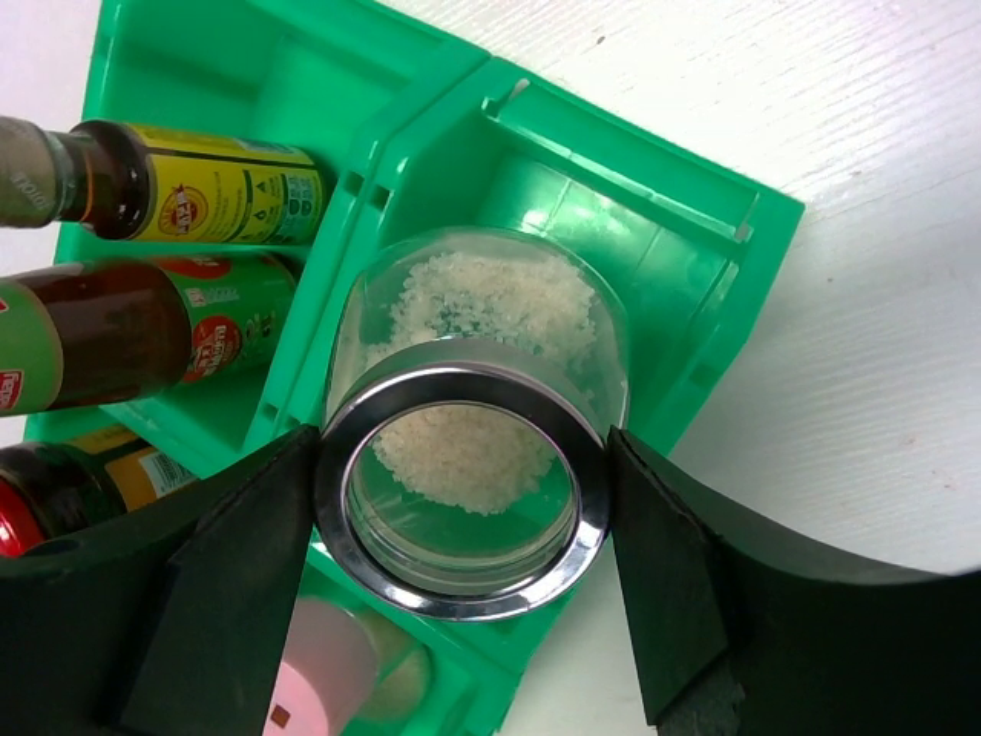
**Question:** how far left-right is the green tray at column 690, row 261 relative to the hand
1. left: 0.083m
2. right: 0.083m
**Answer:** 2

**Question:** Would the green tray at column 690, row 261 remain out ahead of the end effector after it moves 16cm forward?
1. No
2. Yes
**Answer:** 1

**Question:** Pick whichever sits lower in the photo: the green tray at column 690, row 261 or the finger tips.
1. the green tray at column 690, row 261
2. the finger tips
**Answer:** 2

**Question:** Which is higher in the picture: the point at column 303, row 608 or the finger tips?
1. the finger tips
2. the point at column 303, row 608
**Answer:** 1

